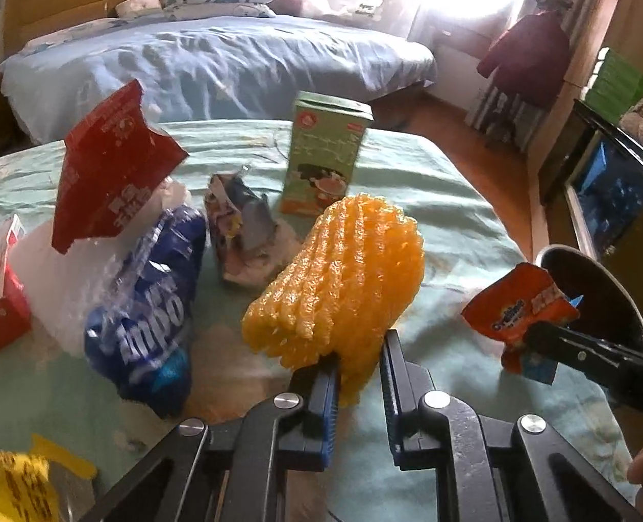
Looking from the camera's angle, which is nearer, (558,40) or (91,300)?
(91,300)

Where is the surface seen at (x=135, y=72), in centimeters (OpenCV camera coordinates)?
(-28.1, -26.9, 33.9)

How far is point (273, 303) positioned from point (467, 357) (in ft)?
0.415

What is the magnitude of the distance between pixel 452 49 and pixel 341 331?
104.03 inches

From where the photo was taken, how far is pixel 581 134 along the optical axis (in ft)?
2.828

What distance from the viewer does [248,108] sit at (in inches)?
20.15

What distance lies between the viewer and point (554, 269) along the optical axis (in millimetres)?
306

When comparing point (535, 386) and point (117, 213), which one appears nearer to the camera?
point (117, 213)

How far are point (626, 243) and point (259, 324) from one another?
749 millimetres

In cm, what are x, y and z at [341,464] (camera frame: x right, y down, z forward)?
(0.6, 8.9, 11.9)

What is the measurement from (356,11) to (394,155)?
1805 mm

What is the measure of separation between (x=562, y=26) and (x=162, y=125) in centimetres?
247.2

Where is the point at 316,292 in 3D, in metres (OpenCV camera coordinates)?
(-0.002, 0.010, 0.103)

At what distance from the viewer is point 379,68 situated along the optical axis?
3.023 feet

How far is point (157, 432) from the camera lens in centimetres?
11.4

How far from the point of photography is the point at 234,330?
6.24 inches

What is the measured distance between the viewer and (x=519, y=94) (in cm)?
161.0

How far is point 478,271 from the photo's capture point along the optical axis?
21.8 cm

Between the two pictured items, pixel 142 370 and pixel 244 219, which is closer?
pixel 142 370

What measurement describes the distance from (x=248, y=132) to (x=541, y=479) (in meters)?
0.344

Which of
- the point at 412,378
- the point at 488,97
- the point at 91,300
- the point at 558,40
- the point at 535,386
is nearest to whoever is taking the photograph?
the point at 412,378

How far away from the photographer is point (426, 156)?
0.335 meters

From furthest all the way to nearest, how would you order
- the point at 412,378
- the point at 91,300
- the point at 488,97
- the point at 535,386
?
the point at 488,97 → the point at 535,386 → the point at 91,300 → the point at 412,378
